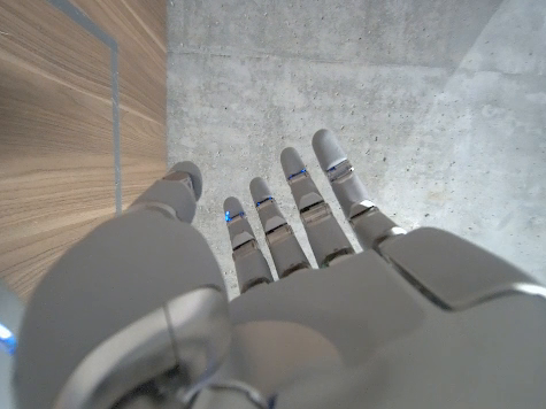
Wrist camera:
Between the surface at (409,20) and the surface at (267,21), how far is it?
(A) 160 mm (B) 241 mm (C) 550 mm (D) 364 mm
D
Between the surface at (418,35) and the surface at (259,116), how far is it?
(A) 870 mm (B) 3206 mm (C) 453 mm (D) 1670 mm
C
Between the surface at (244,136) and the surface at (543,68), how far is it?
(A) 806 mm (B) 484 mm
A
